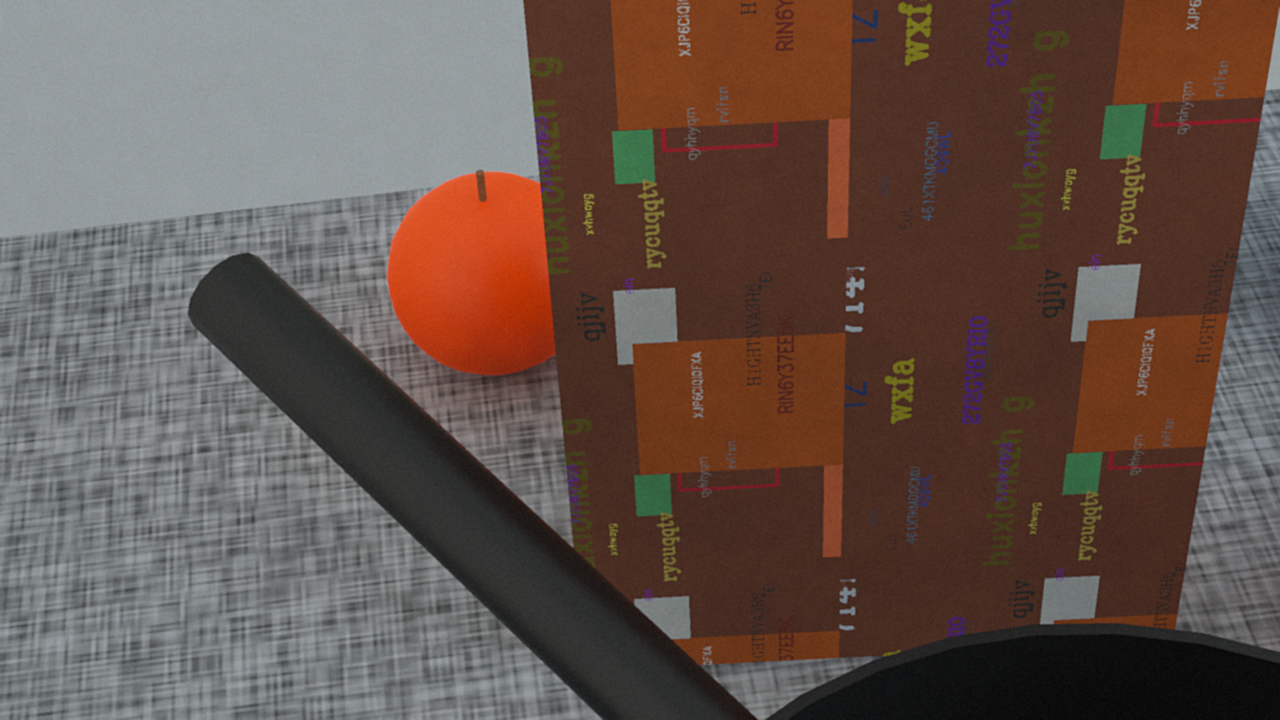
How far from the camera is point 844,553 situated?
0.609 meters

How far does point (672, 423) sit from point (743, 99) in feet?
0.321

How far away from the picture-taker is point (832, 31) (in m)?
0.499

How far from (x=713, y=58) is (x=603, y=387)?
98 millimetres

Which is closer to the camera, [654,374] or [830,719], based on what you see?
[830,719]

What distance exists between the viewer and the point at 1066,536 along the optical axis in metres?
0.607

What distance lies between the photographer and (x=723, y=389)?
0.569m

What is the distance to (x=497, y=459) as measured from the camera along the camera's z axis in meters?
0.699

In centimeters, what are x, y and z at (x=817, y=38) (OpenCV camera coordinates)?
(3.7, -6.7, 50.0)

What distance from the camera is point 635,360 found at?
56.1 centimetres

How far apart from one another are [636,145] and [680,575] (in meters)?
0.140

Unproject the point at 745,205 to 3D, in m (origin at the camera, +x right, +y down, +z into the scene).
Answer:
(0.023, -0.034, 0.530)

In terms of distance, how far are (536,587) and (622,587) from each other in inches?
4.74

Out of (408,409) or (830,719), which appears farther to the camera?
(408,409)

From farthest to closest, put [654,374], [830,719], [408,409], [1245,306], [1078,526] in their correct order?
[1245,306] → [1078,526] → [654,374] → [408,409] → [830,719]

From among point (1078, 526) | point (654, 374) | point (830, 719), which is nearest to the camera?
point (830, 719)

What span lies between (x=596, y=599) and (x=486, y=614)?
16.5cm

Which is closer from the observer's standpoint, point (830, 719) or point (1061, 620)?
point (830, 719)

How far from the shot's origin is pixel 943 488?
59.4 centimetres

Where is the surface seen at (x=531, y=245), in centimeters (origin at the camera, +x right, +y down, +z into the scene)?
(-3.1, -3.3, 69.0)

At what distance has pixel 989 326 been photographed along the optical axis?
55.7 cm

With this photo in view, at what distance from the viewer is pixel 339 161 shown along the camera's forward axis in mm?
1936

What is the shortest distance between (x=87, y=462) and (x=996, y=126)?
31.7 cm
